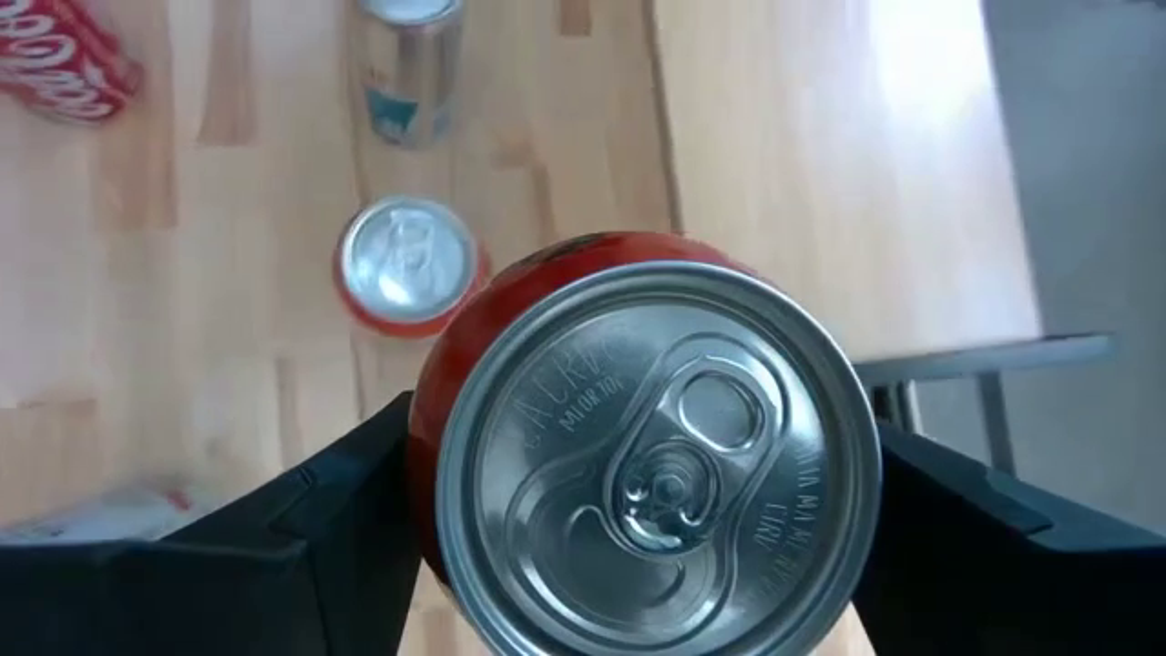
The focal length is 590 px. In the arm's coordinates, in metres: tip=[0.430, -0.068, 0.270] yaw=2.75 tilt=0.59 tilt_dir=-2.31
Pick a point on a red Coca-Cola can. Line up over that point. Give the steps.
Red Coca-Cola can: pixel (70, 73)
Where the gripper would land: (637, 422)
Offset right in the image ≈ -0.220 m
Offset up in the image ≈ 0.169 m
Image right, in the arm's axes = (cos(yaw), sin(yaw)) = (cos(2.75), sin(2.75)) = (-0.924, 0.382)
Image up, in the arm's axes = (-sin(yaw), cos(yaw)) = (-0.382, -0.924)
Move = offset right × image right + offset up × image up = -0.220 × (-0.924, 0.382) + 0.169 × (-0.382, -0.924) = (0.139, -0.240) m
New position = tip + move = (0.430, -0.068) + (0.139, -0.240) = (0.569, -0.308) m
Distance to move = √(0.139² + (-0.240)²) = 0.277 m
Already lined up (within 0.02 m)? 0.277 ≥ 0.02, so no
